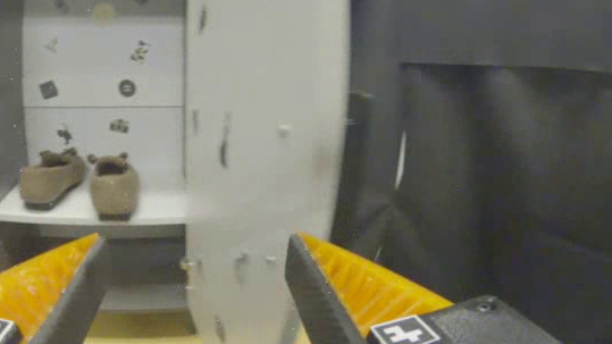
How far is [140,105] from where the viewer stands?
2.264 ft

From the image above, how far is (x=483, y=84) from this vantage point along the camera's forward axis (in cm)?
93.7

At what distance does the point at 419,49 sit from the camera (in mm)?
1109

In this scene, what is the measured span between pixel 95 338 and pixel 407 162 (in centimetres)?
110.2

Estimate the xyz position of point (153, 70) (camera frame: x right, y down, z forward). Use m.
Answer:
(-0.312, -0.238, 0.683)

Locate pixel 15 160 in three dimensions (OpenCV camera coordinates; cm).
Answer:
(-55.4, 0.3, 55.0)

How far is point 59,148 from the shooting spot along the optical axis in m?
0.636

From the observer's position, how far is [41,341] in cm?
7.3

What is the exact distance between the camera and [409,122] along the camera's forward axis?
1226mm

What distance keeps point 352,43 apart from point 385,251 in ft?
2.880

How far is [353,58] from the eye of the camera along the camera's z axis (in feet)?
3.772

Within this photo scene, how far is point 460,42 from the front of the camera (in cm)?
96.3

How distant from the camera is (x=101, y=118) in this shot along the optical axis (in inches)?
26.01

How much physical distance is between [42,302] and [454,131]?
1133mm

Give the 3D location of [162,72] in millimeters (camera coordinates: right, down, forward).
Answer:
(-294, -236, 692)

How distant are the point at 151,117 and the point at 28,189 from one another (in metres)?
0.317
